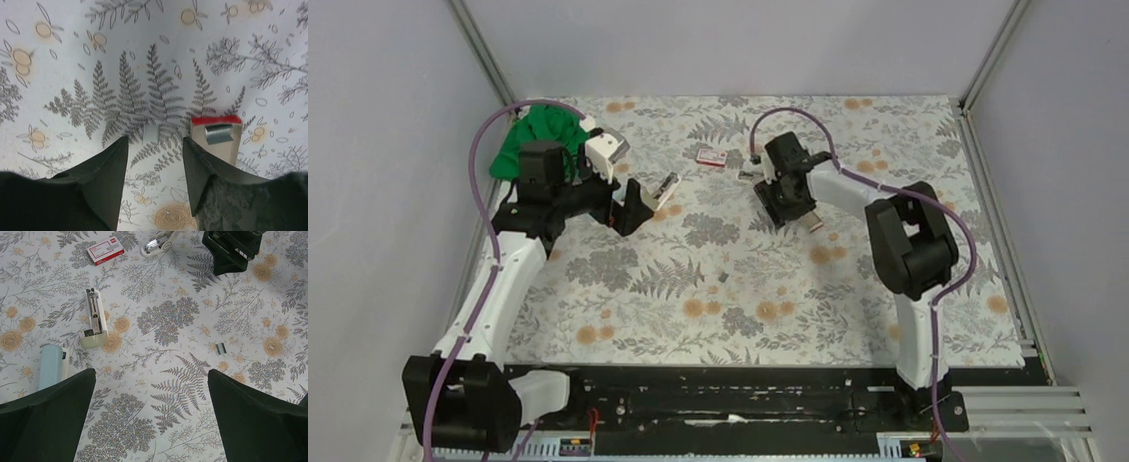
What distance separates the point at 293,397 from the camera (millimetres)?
362 mm
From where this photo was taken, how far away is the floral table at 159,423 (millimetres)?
332 mm
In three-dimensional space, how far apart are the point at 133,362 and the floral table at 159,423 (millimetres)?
118 mm
